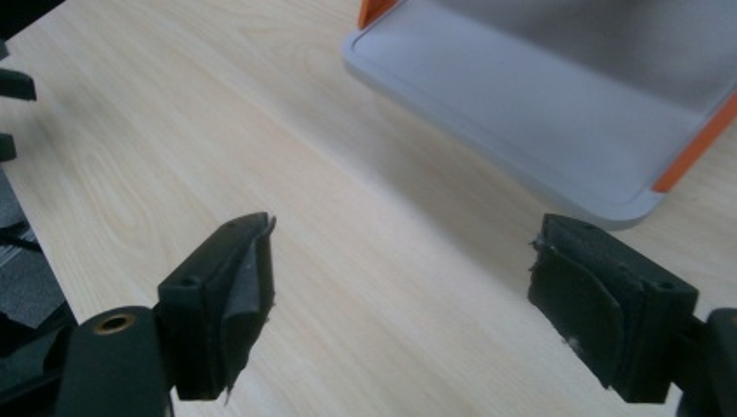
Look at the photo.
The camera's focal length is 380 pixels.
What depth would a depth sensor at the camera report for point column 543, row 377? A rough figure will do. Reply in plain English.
Roughly 7 inches.
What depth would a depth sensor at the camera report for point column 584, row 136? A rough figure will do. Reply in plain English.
Roughly 9 inches.
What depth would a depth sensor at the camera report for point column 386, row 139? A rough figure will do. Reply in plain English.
Roughly 10 inches.
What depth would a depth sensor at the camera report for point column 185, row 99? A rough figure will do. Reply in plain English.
Roughly 13 inches.
